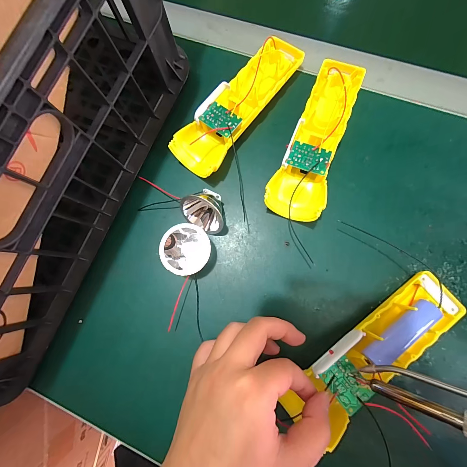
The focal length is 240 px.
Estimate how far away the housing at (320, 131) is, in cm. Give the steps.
Edges: (335, 60), (289, 218)
Actual span ≈ 15.8 cm
Span in the image = √((335 − 289)² + (218 − 60)²) = 165 px
Depth = focal length × actual span / span in the image = 240 × 15.8 / 165 = 23.0 cm
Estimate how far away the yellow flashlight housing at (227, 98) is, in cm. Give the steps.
Edges: (284, 41), (184, 166)
Actual span ≈ 16.2 cm
Span in the image = √((284 − 184)² + (166 − 41)²) = 160 px
Depth = focal length × actual span / span in the image = 240 × 16.2 / 160 = 24.3 cm
